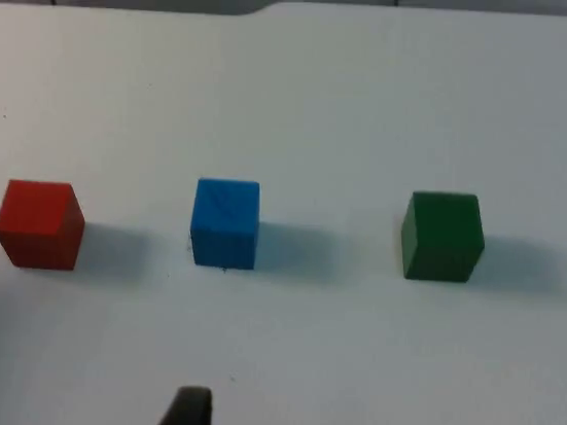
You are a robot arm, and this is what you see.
Does the green cube at pixel (441, 226) measure less than 0.03 metres from side to side? Yes or no?
no
